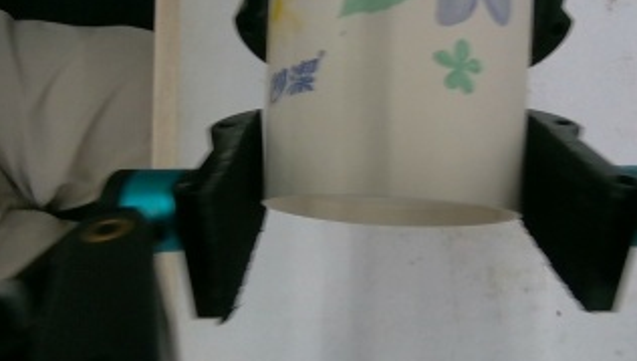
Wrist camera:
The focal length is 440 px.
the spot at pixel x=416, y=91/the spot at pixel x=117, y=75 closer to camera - the spot at pixel x=416, y=91
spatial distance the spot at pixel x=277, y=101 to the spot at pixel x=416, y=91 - 2.5 centimetres
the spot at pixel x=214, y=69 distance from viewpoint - 24.2 centimetres
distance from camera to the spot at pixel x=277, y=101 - 7.9 centimetres
